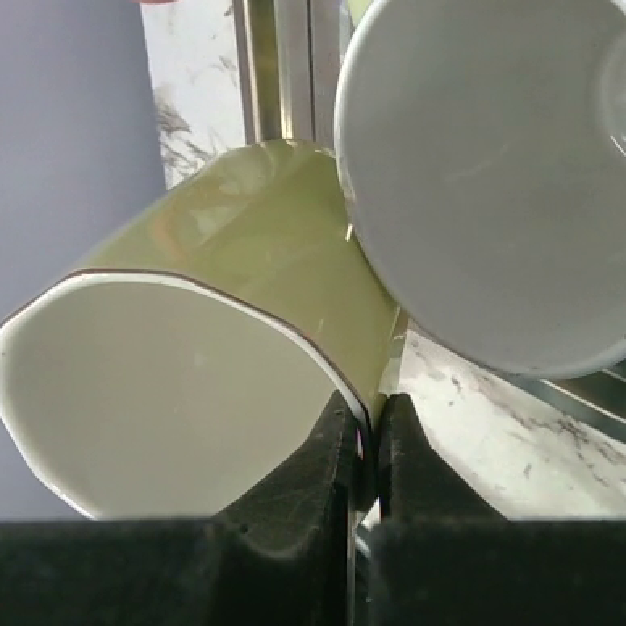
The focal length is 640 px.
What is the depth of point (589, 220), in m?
0.18
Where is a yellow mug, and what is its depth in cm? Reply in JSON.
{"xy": [179, 363], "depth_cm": 17.3}
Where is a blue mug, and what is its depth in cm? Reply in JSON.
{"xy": [563, 102], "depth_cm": 18.7}
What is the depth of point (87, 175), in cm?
44.4
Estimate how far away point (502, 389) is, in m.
0.29
